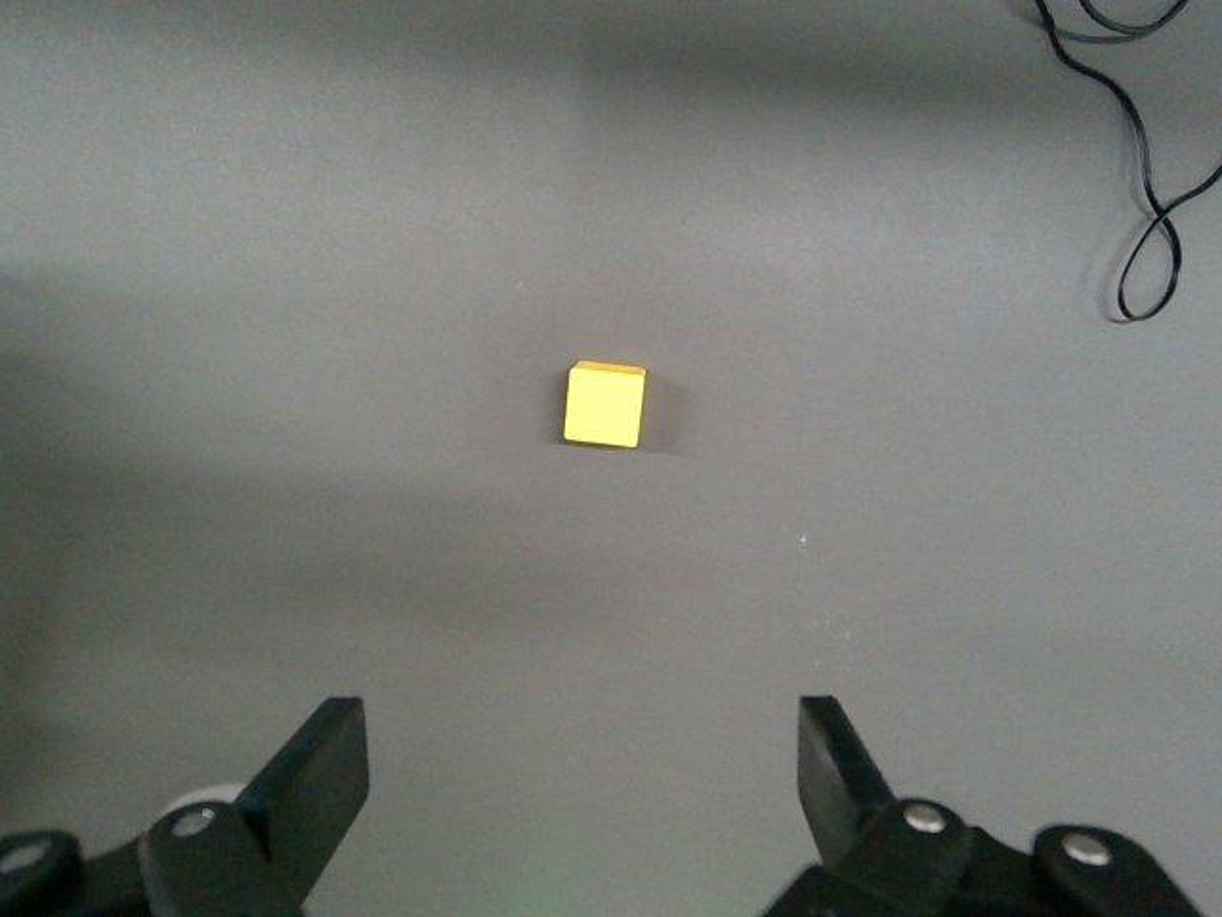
1. Width of the small yellow block greater than 100 mm?
no
